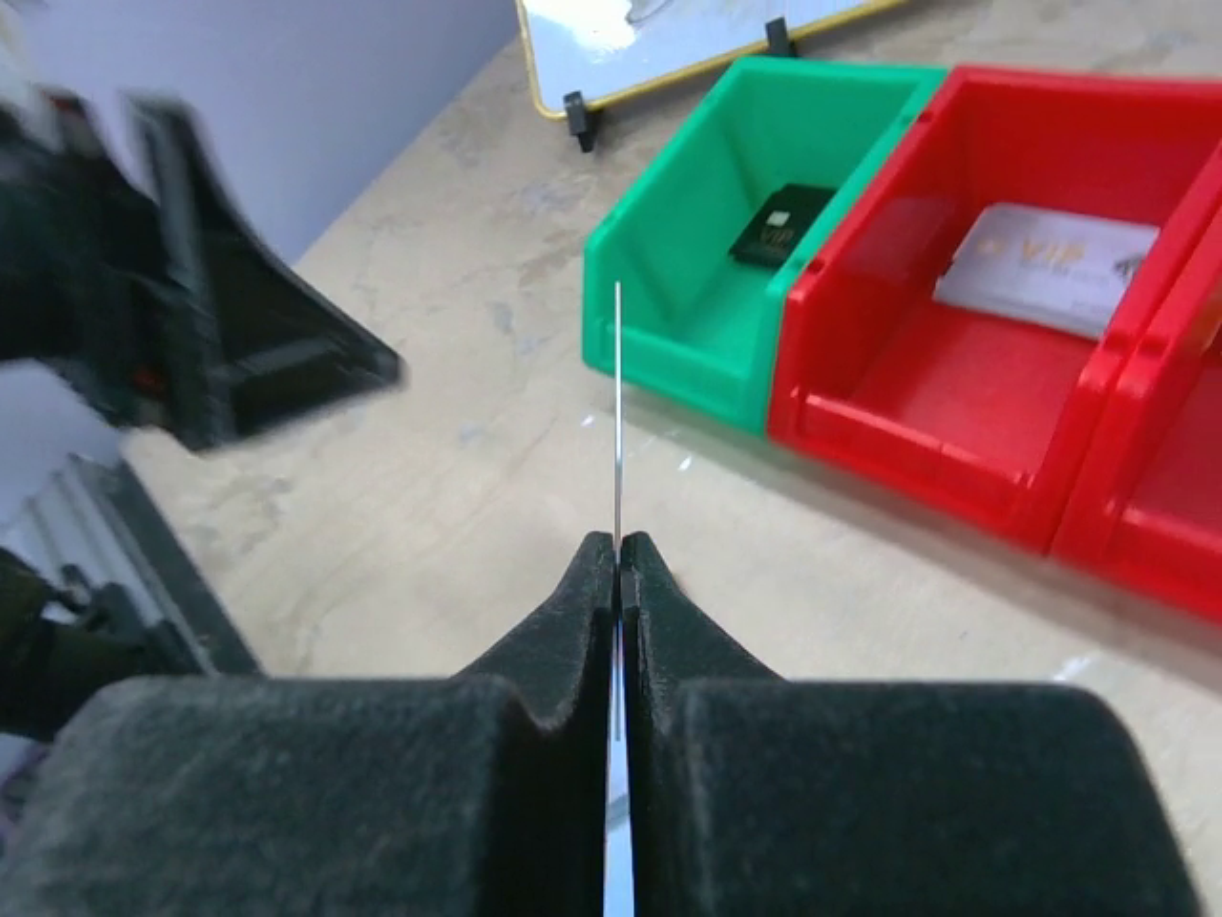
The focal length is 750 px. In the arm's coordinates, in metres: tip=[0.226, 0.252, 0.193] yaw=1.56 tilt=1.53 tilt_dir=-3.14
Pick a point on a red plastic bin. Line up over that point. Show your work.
Red plastic bin: at (965, 409)
Spot straight below the gripper: (824, 766)
Offset right in the picture ≈ 0.087 m
Offset up in the picture ≈ 0.137 m
Picture right, in the arm's axes = (cos(yaw), sin(yaw)) = (cos(1.56), sin(1.56)) = (0.011, 1.000)
Picture up, in the arm's axes = (-sin(yaw), cos(yaw)) = (-1.000, 0.011)
Move = offset right * picture right + offset up * picture up = 0.087 * (0.011, 1.000) + 0.137 * (-1.000, 0.011) = (-0.136, 0.089) m
Goal = tip + move = (0.226, 0.252) + (-0.136, 0.089) = (0.090, 0.341) m
Length of the move = sqrt((-0.136)^2 + 0.089^2) = 0.163 m
Lined up before moving (within 0.02 m)? 0.163 >= 0.02, so no
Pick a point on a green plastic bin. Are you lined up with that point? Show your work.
Green plastic bin: at (778, 123)
Spot straight below the gripper: (824, 766)
Offset right in the picture ≈ 0.043 m, after correcting for the viewing angle (in raw pixels, the point is left of the landing spot)
Offset up in the picture ≈ 0.316 m
Picture right, in the arm's axes = (cos(yaw), sin(yaw)) = (cos(1.56), sin(1.56)) = (0.011, 1.000)
Picture up, in the arm's axes = (-sin(yaw), cos(yaw)) = (-1.000, 0.011)
Move = offset right * picture right + offset up * picture up = 0.043 * (0.011, 1.000) + 0.316 * (-1.000, 0.011) = (-0.316, 0.046) m
Goal = tip + move = (0.226, 0.252) + (-0.316, 0.046) = (-0.090, 0.298) m
Length of the move = sqrt((-0.316)^2 + 0.046^2) = 0.319 m
Lined up (within 0.02 m)? 0.319 >= 0.02, so no
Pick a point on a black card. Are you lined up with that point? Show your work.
Black card: at (787, 214)
Spot straight below the gripper: (824, 766)
Offset right in the picture ≈ 0.033 m, after correcting for the viewing angle (in raw pixels, the point is left of the landing spot)
Offset up in the picture ≈ 0.292 m
Picture right, in the arm's axes = (cos(yaw), sin(yaw)) = (cos(1.56), sin(1.56)) = (0.011, 1.000)
Picture up, in the arm's axes = (-sin(yaw), cos(yaw)) = (-1.000, 0.011)
Move = offset right * picture right + offset up * picture up = 0.033 * (0.011, 1.000) + 0.292 * (-1.000, 0.011) = (-0.292, 0.036) m
Goal = tip + move = (0.226, 0.252) + (-0.292, 0.036) = (-0.066, 0.288) m
Length of the move = sqrt((-0.292)^2 + 0.036^2) = 0.294 m
Lined up (within 0.02 m)? 0.294 >= 0.02, so no
